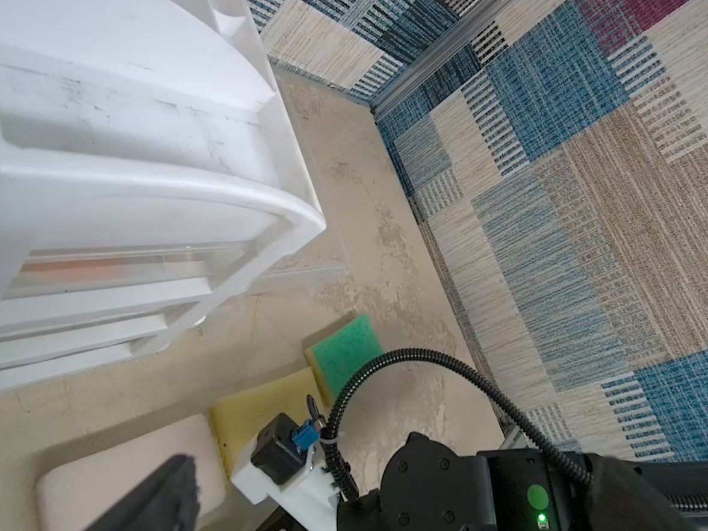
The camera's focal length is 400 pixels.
Operator: Looking at this photo, is the spot at pixel (229, 332) or the spot at pixel (627, 527) farther from where the picture was taken?
Robot: spot at pixel (229, 332)
Operator: how much further is the spot at pixel (569, 370) than the spot at pixel (352, 457) from the cam
In centimeters, please.
Robot: 26.2
Operator: Depth estimate for the spot at pixel (274, 436), please. In centimeters, please.
Robot: 28.0
Operator: how much further back is the spot at pixel (311, 55) compared to the spot at pixel (147, 44)
In centimeters, please.
Robot: 54.2
